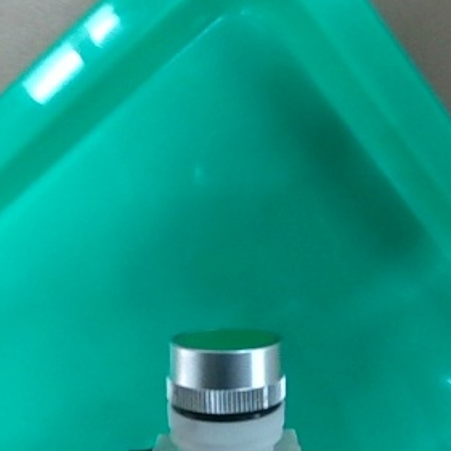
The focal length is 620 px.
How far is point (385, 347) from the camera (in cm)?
25.2
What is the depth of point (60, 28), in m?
0.195
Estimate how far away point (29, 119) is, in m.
0.185
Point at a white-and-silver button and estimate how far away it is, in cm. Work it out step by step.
Location: (225, 406)
Edges: (168, 375), (280, 371)
Apparent size = √((280 - 168)² + (375 - 371)²) = 112 px
Actual size ≈ 2.7 cm
Distance = focal length × actual size / apparent size = 620 × 2.7 / 112 = 14.9 cm
